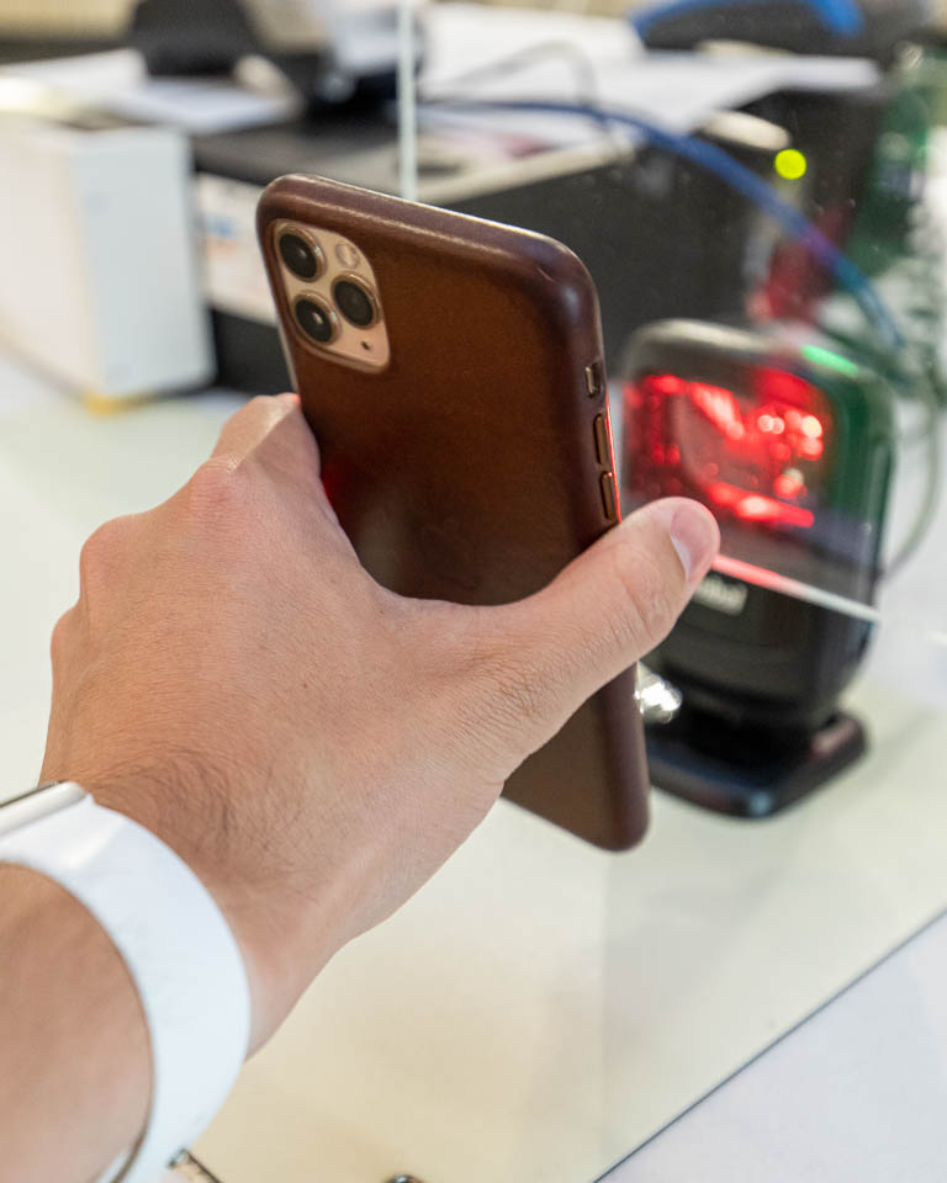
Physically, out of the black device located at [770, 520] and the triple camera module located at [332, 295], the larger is the black device.
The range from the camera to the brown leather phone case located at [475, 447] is 17.0 inches.
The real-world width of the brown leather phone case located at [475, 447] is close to 2.5 inches.
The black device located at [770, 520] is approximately 2.9 inches in width.
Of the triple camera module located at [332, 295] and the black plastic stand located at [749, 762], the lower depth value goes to the triple camera module.
